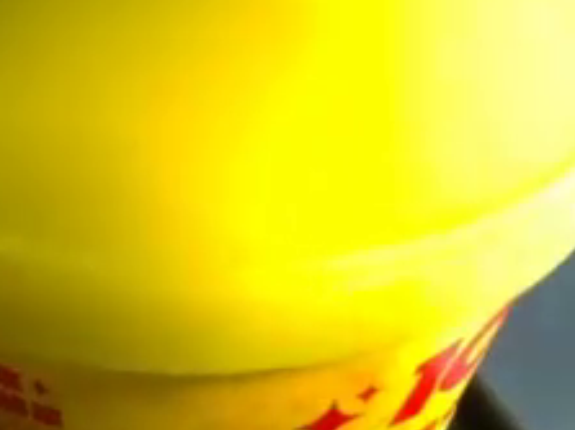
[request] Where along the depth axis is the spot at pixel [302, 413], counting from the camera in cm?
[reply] 6.0 centimeters.
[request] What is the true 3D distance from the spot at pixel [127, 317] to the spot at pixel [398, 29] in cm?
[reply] 2.7 centimeters.
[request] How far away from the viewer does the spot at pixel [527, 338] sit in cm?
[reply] 34.0 centimeters.
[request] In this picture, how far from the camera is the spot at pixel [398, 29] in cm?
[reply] 6.1 centimeters.
